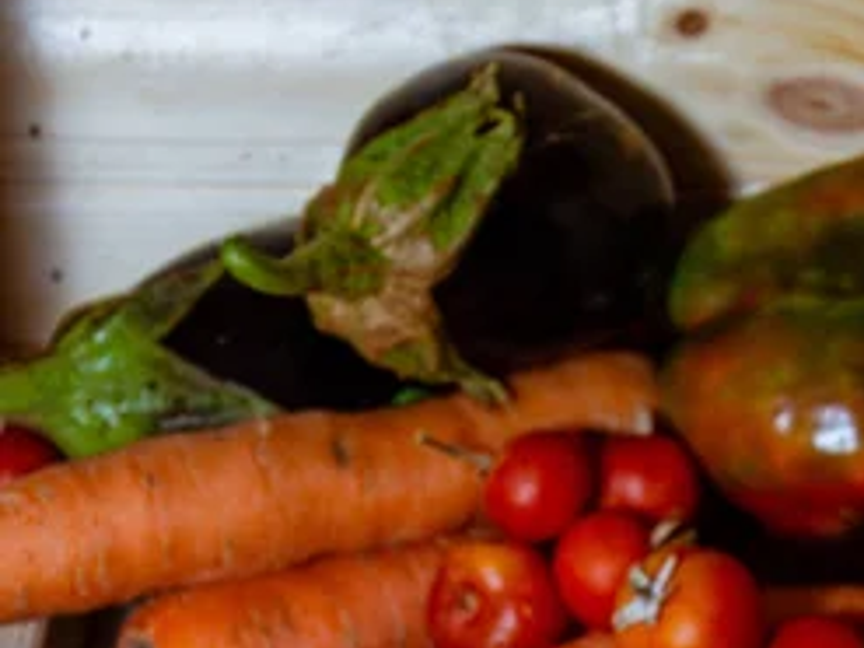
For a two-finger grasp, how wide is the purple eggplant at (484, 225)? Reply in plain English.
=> Looks like 6.6 cm.
